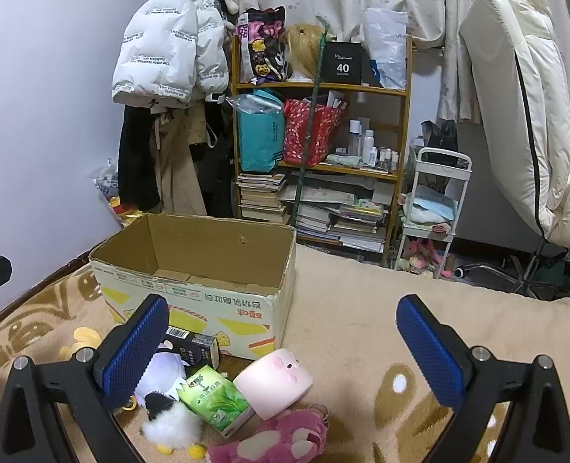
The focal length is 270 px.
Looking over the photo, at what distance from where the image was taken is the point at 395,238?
44.70 inches

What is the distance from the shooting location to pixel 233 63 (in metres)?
0.906

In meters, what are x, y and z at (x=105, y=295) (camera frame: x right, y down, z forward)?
(-0.242, 0.090, 0.298)

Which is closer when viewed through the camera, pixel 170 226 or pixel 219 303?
pixel 219 303

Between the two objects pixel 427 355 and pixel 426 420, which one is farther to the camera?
pixel 426 420

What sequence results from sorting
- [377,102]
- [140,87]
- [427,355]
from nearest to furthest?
[427,355], [140,87], [377,102]

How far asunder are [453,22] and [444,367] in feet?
4.052

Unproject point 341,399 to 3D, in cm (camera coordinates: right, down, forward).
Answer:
(6.3, 18.8, 25.6)

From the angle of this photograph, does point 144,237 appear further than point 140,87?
No

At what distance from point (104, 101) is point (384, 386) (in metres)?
1.418

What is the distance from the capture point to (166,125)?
96.2 cm

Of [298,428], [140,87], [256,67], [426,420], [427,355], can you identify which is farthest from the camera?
[256,67]

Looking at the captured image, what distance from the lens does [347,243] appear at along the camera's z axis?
3.690 feet

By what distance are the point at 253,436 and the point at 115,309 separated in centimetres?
24.4

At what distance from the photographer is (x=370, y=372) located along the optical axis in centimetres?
28.5

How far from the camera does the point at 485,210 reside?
3.539 ft

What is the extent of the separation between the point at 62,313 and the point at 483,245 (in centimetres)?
164.4

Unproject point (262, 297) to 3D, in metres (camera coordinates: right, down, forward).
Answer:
(-0.021, 0.061, 0.243)

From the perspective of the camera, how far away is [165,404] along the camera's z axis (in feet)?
0.668

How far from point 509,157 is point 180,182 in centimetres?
128.6

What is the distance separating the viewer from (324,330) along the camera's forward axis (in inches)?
13.66

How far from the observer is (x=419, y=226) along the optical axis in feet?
2.776

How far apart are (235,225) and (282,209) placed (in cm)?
78.3
